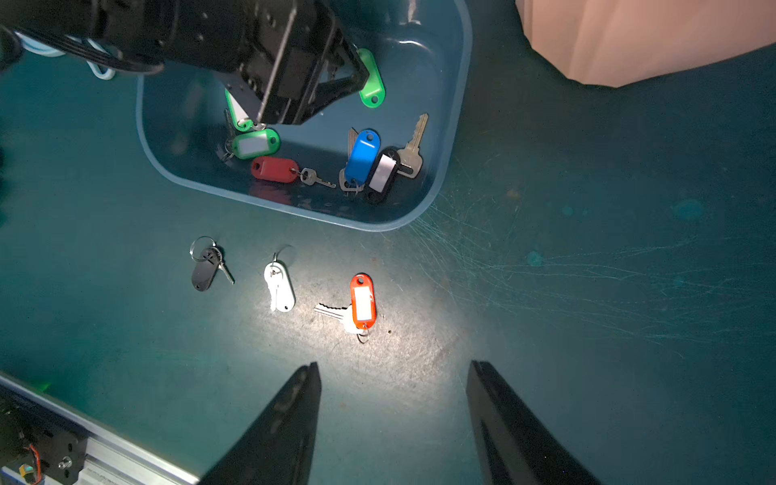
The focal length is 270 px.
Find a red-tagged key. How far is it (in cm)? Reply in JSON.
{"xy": [273, 169], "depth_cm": 26.2}
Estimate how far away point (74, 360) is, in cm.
33.0
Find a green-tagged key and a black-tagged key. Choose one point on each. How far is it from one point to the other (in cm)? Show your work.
Green-tagged key: at (373, 93), depth ≈ 24.2 cm
Black-tagged key: at (206, 268), depth ≈ 28.8 cm
Difference across the image ≈ 23.4 cm
Depth difference = 28.8 - 24.2 = 4.6 cm
Distance = sqrt(difference across the image^2 + depth difference^2) = sqrt(23.4^2 + 4.6^2) = 23.8 cm
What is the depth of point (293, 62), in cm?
14.6
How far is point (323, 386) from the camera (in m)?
0.277
